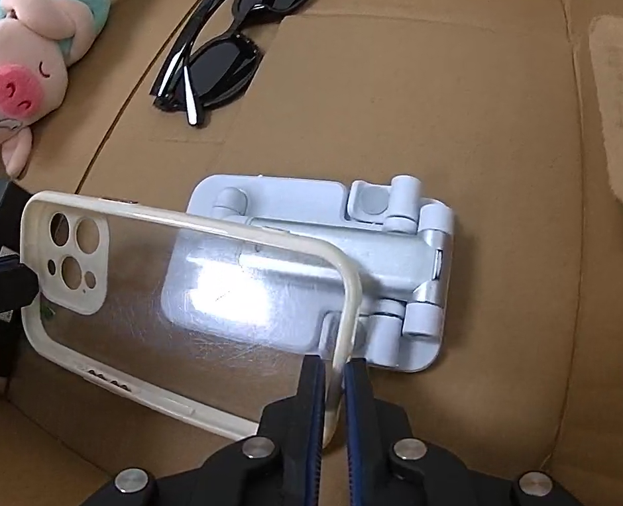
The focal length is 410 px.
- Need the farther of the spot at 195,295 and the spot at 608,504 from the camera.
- The spot at 195,295
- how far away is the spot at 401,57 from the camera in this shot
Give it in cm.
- 18.3 centimeters
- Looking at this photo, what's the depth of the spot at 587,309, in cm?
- 11.8 centimeters
